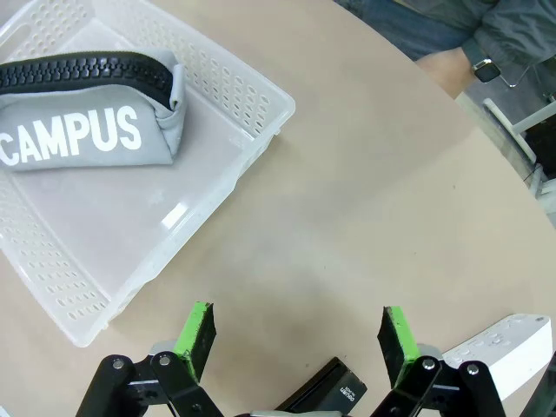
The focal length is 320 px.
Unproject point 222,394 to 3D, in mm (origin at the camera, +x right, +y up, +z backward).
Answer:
(-39, -140, -223)

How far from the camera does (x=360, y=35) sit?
0.919ft

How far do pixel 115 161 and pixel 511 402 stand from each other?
42.4 cm

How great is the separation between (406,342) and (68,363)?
28.2 cm

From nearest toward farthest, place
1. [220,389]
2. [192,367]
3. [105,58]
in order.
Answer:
[192,367] → [105,58] → [220,389]

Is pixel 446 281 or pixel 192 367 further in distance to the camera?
pixel 446 281

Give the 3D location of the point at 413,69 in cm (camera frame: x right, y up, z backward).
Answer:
(14.0, 14.8, -27.1)

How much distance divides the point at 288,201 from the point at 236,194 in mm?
42

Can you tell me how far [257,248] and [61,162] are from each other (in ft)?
0.596

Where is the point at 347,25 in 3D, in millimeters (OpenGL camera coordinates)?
(79, 201, -283)

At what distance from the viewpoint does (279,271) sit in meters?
0.240

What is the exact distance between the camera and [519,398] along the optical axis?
20.7cm

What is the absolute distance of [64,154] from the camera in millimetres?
216

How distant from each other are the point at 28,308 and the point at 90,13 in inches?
12.06

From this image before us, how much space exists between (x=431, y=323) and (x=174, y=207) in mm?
228

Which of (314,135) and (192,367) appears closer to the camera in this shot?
(192,367)

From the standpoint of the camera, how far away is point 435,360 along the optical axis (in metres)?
0.093

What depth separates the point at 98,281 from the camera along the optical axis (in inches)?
8.89

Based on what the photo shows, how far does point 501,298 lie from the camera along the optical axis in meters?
0.230

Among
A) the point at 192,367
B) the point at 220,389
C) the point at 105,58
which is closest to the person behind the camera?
the point at 192,367

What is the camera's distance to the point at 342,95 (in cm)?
26.6

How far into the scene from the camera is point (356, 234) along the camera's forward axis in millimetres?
244
